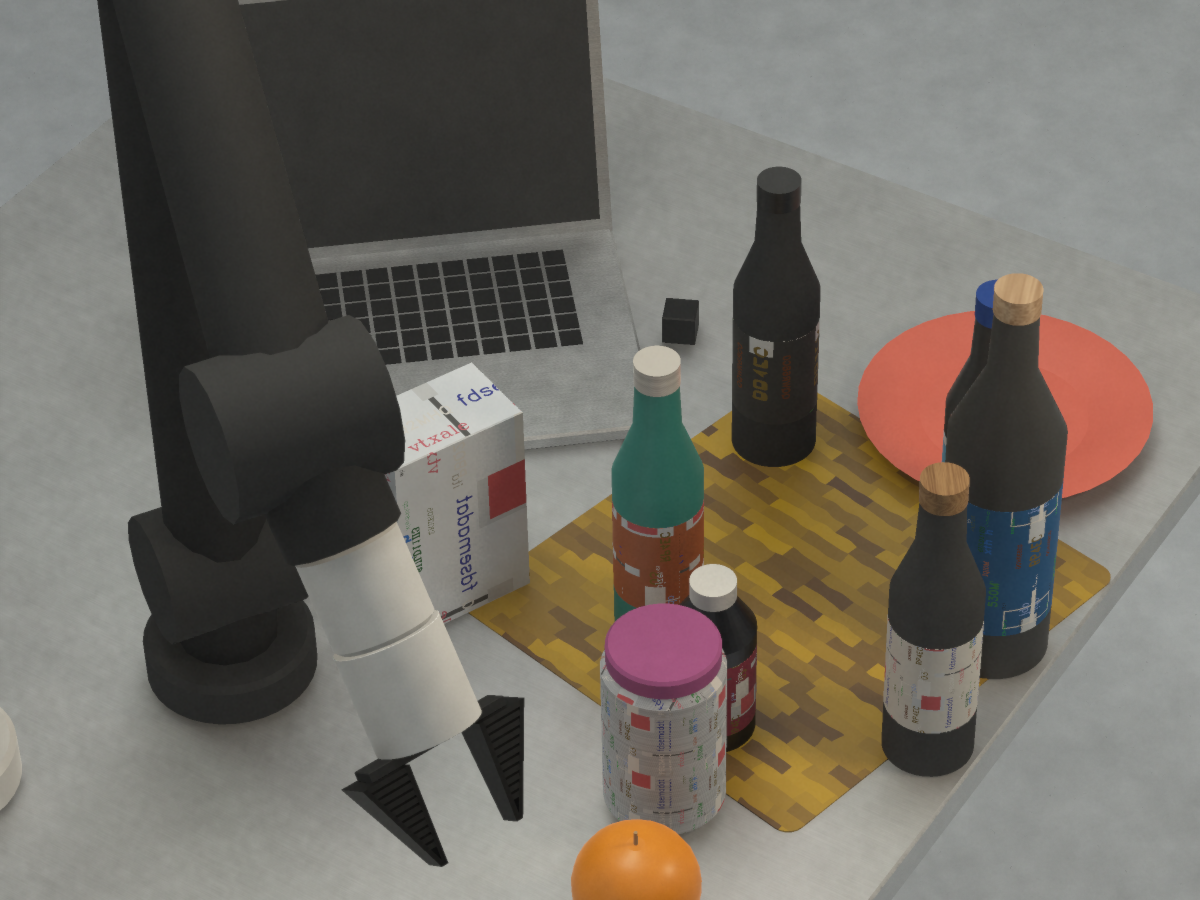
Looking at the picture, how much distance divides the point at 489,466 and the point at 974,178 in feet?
5.67

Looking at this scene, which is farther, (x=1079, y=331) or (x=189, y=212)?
(x=1079, y=331)

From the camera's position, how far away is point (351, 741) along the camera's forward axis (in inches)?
90.89

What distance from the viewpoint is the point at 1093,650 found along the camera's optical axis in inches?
133.60

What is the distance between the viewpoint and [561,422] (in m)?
2.52

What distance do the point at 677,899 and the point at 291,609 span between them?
371mm

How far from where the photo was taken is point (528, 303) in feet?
8.60

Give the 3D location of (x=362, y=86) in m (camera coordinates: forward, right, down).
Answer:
(2.618, -0.175, -0.268)

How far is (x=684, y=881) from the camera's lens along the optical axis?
2.14 metres

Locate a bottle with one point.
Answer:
(776, 332)

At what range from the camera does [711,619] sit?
223.0cm

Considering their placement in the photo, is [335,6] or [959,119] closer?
[335,6]

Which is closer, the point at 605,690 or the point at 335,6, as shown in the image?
the point at 605,690

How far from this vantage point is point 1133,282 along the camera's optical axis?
2648mm

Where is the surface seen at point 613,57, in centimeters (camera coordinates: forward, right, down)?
(413.3, 1.6, -45.8)

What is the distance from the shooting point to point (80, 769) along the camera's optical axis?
2.29 metres

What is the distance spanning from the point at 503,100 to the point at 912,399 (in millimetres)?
383

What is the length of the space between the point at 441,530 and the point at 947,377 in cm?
43.7
